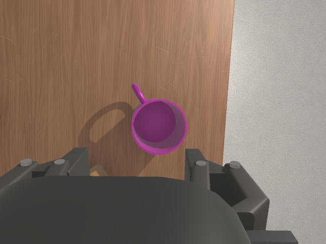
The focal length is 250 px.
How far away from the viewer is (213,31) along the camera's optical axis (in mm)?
474

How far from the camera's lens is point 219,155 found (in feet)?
1.640

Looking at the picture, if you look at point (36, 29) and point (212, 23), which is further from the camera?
point (212, 23)

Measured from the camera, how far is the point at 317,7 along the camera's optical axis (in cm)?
131.6

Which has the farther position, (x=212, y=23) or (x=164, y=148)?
(x=212, y=23)

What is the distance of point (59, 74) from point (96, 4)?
140 mm

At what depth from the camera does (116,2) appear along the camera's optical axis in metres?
0.448

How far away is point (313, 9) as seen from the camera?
4.313 ft

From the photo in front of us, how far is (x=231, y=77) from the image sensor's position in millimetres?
1299

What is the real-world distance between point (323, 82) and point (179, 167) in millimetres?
1252

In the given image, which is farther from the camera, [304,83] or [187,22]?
[304,83]

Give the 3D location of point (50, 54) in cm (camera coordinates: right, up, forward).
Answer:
(-20.0, 12.0, 44.3)

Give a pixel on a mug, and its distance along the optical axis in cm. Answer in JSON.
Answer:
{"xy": [157, 124], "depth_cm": 47.5}

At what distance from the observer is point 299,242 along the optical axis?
1.446 meters

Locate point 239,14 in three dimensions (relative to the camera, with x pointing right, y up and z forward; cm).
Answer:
(38.8, 54.9, 127.1)

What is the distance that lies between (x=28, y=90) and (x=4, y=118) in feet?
0.216

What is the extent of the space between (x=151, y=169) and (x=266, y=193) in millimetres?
1128

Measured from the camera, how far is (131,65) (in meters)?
0.462
